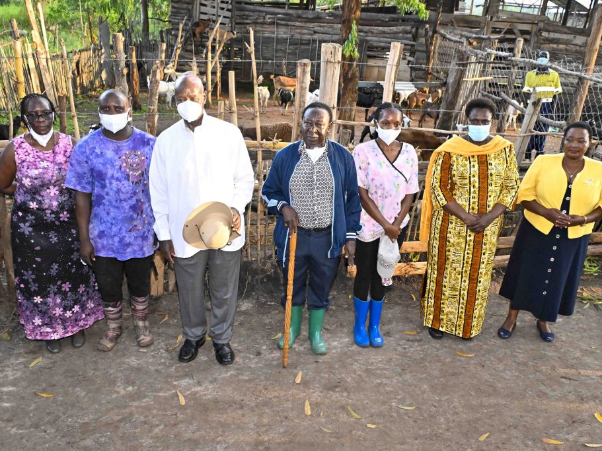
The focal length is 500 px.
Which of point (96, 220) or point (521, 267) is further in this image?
point (521, 267)

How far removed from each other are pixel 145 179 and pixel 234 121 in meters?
1.31

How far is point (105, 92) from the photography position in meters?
3.23

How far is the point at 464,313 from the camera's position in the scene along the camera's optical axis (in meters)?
3.95

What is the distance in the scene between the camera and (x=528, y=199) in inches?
150

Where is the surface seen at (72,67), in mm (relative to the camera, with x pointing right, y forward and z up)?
(-5592, 12345, 3881)

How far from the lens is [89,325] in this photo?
3845 mm

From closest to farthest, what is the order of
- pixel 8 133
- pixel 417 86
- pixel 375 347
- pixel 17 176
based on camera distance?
pixel 17 176
pixel 375 347
pixel 8 133
pixel 417 86

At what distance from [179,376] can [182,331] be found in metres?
0.56

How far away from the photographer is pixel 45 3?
22902 mm

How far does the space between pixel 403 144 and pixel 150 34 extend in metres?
18.8

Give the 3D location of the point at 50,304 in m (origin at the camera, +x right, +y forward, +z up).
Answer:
(-1.80, 3.63, -0.57)

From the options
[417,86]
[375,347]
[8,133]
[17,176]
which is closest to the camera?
[17,176]

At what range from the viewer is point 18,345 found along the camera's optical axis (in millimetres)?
3783

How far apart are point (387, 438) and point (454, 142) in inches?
83.4

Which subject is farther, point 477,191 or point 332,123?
point 332,123

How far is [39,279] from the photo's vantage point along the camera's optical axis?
3548 millimetres

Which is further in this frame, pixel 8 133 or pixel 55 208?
pixel 8 133

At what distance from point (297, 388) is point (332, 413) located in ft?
1.09

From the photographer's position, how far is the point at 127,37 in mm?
16702

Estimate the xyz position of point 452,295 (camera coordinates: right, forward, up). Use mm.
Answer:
(1202, 3934, -556)

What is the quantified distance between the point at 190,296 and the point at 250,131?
665cm

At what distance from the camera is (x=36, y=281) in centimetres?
355
